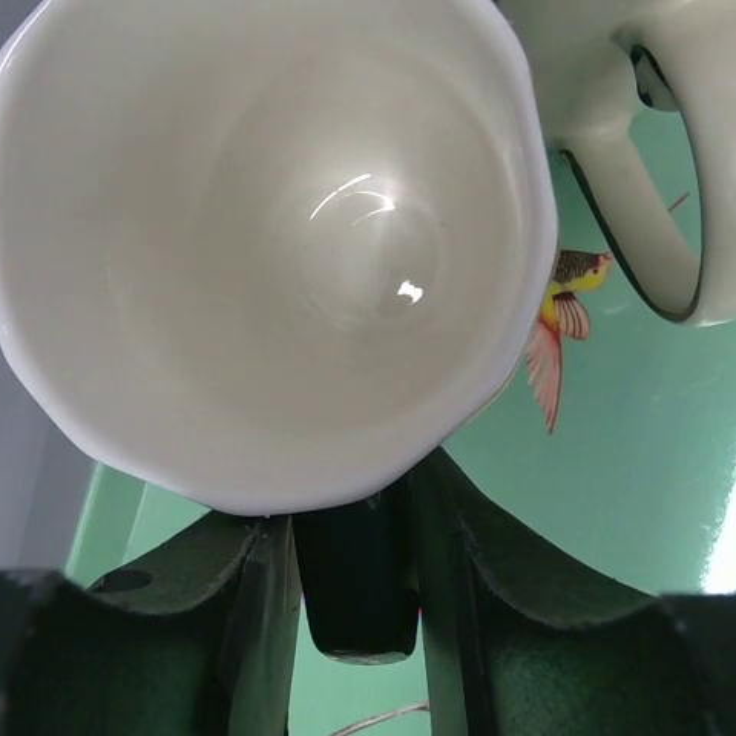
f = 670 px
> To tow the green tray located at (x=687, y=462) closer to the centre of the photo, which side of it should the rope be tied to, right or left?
Left
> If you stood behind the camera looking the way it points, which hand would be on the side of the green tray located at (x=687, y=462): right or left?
Right
